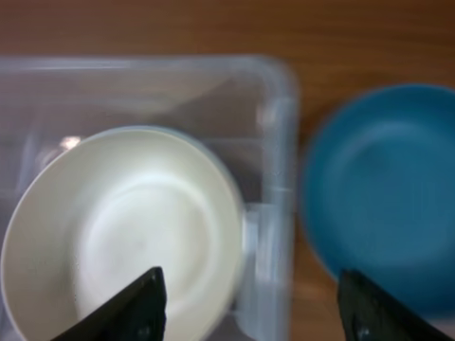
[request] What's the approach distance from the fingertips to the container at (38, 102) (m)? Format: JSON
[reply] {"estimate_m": 0.199}
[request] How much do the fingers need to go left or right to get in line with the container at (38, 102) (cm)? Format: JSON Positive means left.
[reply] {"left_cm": 20.0}
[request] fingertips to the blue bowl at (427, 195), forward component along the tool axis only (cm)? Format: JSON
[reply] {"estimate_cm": 19.8}
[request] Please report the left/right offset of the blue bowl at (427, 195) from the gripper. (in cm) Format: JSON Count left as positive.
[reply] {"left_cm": -16.7}
